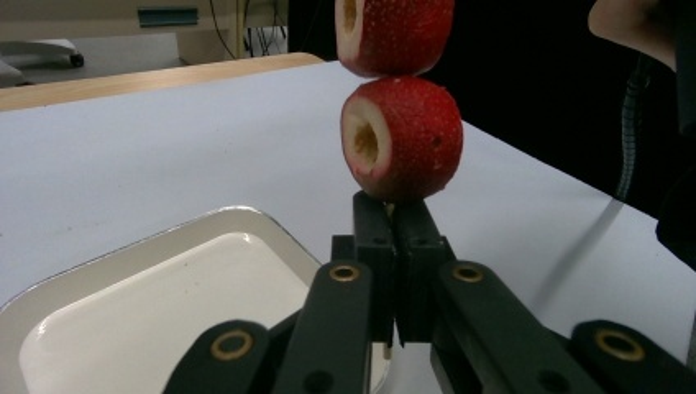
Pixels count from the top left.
Guess how far pixel column 593, row 215 is from the lens.
Answer:
Pixel column 593, row 215 sits about 13.7 inches away.
How far away from the viewer does pixel column 36, row 311 sit?
Answer:
Roughly 7.0 inches from the viewpoint.
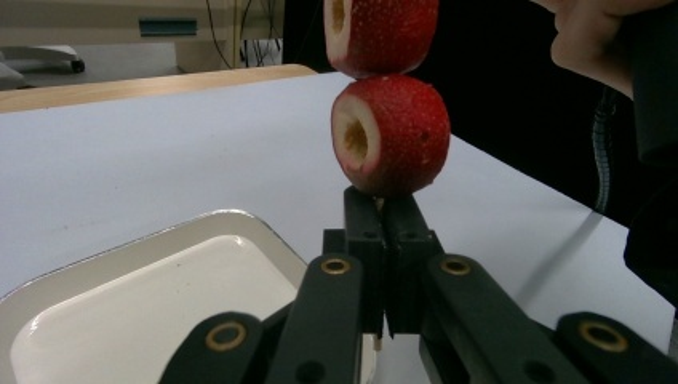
Guess how far pixel column 85, row 100 is from the lens.
Answer:
Pixel column 85, row 100 sits about 15.5 inches away.
How far away from the viewer does pixel column 242, row 301 sit?
Answer:
Roughly 8.3 inches from the viewpoint.
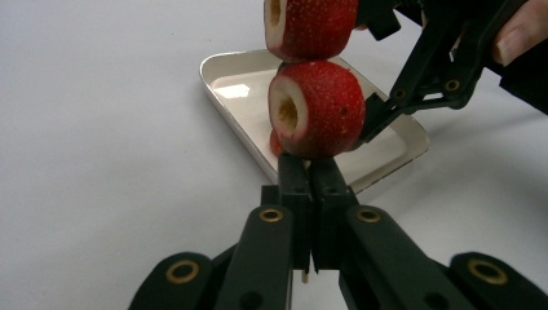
Guess how far pixel column 167, row 22 is from the lens.
Answer:
Pixel column 167, row 22 sits about 10.7 inches away.
How far away from the viewer does pixel column 529, row 203 sit?
Answer:
Roughly 9.2 inches from the viewpoint.
